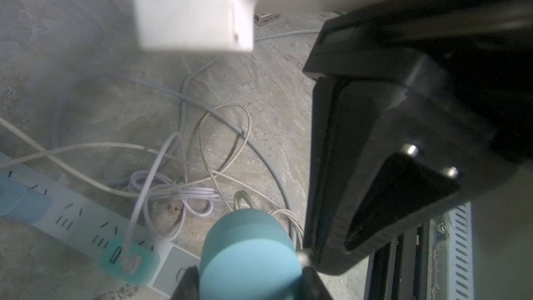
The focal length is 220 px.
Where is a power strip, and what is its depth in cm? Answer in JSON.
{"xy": [84, 224], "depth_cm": 23.4}
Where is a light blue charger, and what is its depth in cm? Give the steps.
Location: (249, 266)
Edge pixels: (200, 276), (301, 276)
Apparent span = 301 - 200 = 101 px
Actual span ≈ 3.7 cm
Depth = focal length × actual span / apparent span = 220 × 3.7 / 101 = 8.1 cm
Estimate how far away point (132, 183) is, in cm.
28.4
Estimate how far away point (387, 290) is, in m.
0.290
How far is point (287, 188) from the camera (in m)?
0.324
